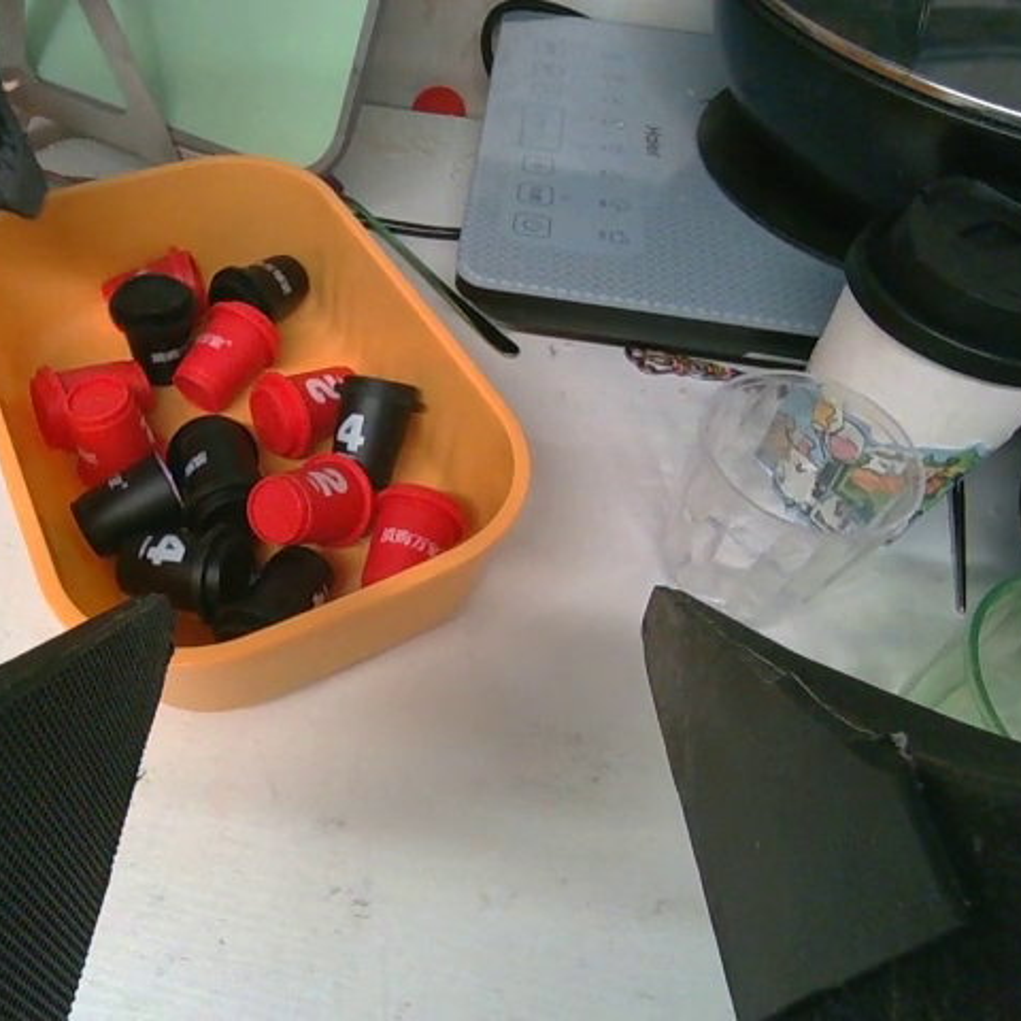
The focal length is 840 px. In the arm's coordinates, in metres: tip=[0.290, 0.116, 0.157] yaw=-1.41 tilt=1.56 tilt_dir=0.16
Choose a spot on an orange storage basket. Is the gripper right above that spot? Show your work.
Orange storage basket: pixel (26, 277)
Going straight down, the gripper lands at: (380, 864)
Offset right in the image ≈ -0.160 m
Offset up in the image ≈ 0.232 m
Image right, in the arm's axes = (cos(yaw), sin(yaw)) = (cos(-1.41), sin(-1.41)) = (0.160, -0.987)
Image up, in the arm's axes = (-sin(yaw), cos(yaw)) = (0.987, 0.160)
Move = offset right * image right + offset up * image up = -0.160 * (0.160, -0.987) + 0.232 * (0.987, 0.160) = (0.203, 0.195) m
Target = tip + move = (0.290, 0.116) + (0.203, 0.195) = (0.493, 0.311) m
Distance to move = sqrt(0.203^2 + 0.195^2) = 0.281 m
Lined up (within 0.02 m)? 0.281 >= 0.02, so no
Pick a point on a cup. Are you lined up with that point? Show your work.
Cup: pixel (800, 479)
Going straight down, the gripper lands at: (380, 864)
Offset right in the image ≈ 0.163 m
Offset up in the image ≈ 0.138 m
Image right, in the arm's axes = (cos(yaw), sin(yaw)) = (cos(-1.41), sin(-1.41)) = (0.160, -0.987)
Image up, in the arm's axes = (-sin(yaw), cos(yaw)) = (0.987, 0.160)
Move = offset right * image right + offset up * image up = 0.163 * (0.160, -0.987) + 0.138 * (0.987, 0.160) = (0.162, -0.139) m
Target = tip + move = (0.290, 0.116) + (0.162, -0.139) = (0.452, -0.023) m
Distance to move = sqrt(0.162^2 + (-0.139)^2) = 0.213 m
Lined up (within 0.02 m)? 0.213 >= 0.02, so no
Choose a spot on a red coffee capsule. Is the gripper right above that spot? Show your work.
Red coffee capsule: pixel (320, 500)
Going straight down, the gripper lands at: (380, 864)
Offset right in the image ≈ -0.023 m
Offset up in the image ≈ 0.109 m
Image right, in the arm's axes = (cos(yaw), sin(yaw)) = (cos(-1.41), sin(-1.41)) = (0.160, -0.987)
Image up, in the arm's axes = (-sin(yaw), cos(yaw)) = (0.987, 0.160)
Move = offset right * image right + offset up * image up = -0.023 * (0.160, -0.987) + 0.109 * (0.987, 0.160) = (0.104, 0.040) m
Target = tip + move = (0.290, 0.116) + (0.104, 0.040) = (0.394, 0.156) m
Distance to move = sqrt(0.104^2 + 0.040^2) = 0.111 m
Lined up (within 0.02 m)? 0.111 >= 0.02, so no
